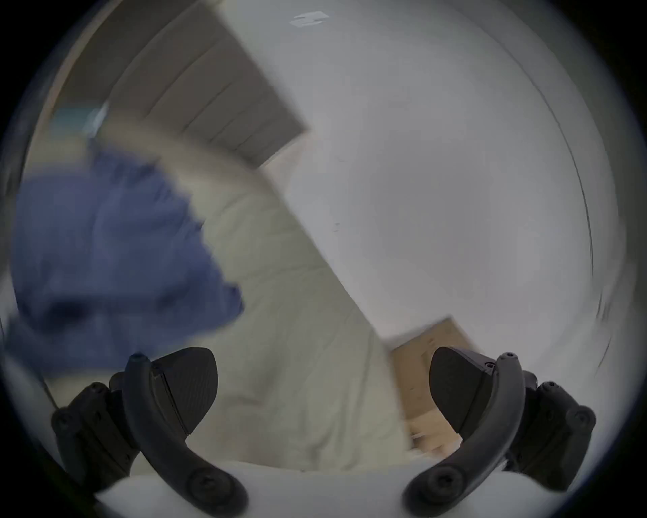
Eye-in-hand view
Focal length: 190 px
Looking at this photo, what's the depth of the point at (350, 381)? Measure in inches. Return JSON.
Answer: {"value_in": 19.7}
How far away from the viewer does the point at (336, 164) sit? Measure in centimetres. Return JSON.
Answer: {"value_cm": 101.5}
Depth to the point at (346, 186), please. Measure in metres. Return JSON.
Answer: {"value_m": 1.035}
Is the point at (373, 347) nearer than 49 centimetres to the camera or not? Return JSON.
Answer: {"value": false}
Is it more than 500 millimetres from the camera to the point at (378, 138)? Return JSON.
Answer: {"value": true}
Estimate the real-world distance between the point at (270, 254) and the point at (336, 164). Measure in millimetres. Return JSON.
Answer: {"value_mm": 705}
